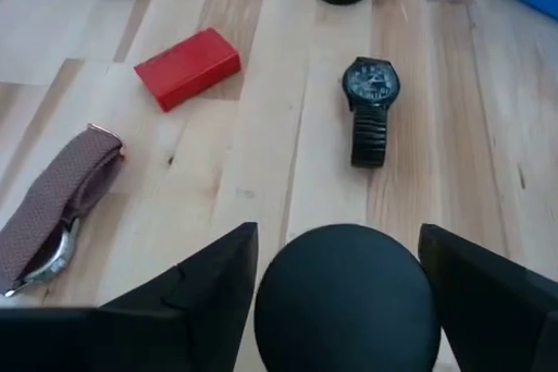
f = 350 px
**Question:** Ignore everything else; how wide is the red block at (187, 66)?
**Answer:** Something like 3.7 cm.

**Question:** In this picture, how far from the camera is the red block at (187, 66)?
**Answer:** I'd estimate 23.1 cm.

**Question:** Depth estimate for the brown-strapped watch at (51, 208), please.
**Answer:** I'd estimate 18.0 cm.

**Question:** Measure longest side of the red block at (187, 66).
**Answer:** Best guess, 6.2 cm.

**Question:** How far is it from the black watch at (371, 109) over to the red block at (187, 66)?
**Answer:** My estimate is 12.2 cm.

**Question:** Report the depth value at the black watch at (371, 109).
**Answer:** The camera is 21.3 cm from the black watch at (371, 109).

